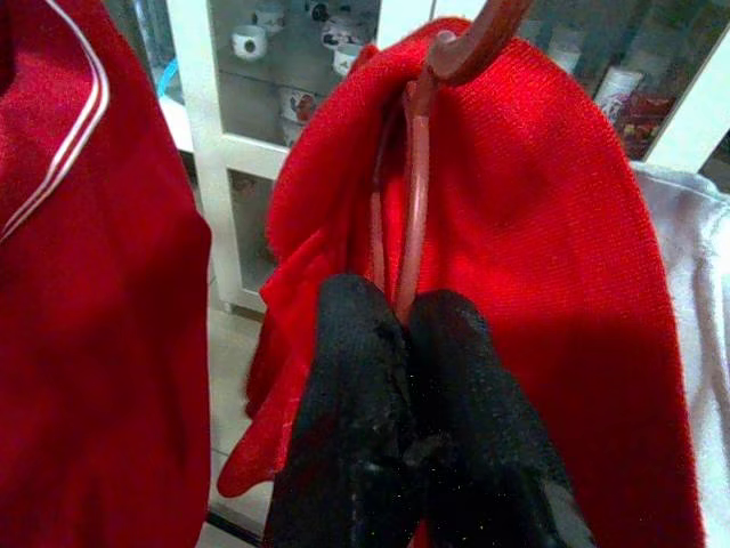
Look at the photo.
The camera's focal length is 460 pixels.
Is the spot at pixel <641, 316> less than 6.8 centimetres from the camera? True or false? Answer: false
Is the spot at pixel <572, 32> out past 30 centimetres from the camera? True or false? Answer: true
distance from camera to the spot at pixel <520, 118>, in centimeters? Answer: Somewhere near 9.5 centimetres.
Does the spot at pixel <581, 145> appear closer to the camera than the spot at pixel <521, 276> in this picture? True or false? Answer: true
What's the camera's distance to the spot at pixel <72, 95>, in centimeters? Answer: Maybe 23.8 centimetres.
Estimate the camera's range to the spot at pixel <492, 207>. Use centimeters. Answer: Maybe 11.1 centimetres.
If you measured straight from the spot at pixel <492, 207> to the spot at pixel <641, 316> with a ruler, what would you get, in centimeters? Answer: Somewhere around 4.0 centimetres.
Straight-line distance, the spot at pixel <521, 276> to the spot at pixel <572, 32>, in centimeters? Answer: Estimated: 52.4 centimetres.
